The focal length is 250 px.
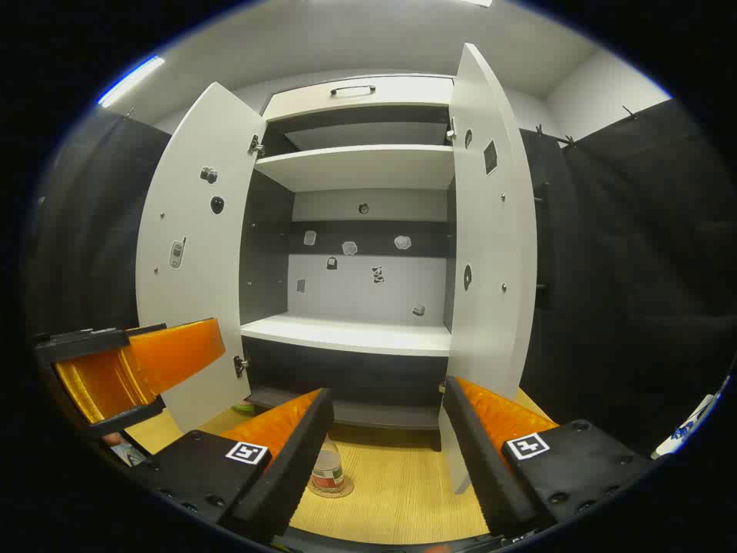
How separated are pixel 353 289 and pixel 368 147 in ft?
1.670

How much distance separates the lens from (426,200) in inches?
30.34

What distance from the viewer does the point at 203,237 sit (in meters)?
0.385

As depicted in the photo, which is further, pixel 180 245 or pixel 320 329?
pixel 320 329

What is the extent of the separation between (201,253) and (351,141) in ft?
2.012

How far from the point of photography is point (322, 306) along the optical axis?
2.721 feet

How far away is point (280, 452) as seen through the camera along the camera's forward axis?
6.8 cm

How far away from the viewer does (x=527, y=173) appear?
185 millimetres

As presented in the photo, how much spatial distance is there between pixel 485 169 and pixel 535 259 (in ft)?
0.574

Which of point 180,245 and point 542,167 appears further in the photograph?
point 542,167

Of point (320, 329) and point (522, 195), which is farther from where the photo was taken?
point (320, 329)

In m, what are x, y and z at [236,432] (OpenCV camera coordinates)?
(-0.062, 0.080, 0.079)

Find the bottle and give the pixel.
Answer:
(328,470)

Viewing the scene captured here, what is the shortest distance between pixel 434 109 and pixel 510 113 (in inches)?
15.92

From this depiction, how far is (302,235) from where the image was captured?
2.710 ft

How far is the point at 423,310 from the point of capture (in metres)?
0.783

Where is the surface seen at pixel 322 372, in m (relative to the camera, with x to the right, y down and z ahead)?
(-0.166, 0.380, 0.785)

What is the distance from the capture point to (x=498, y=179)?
23.7 centimetres
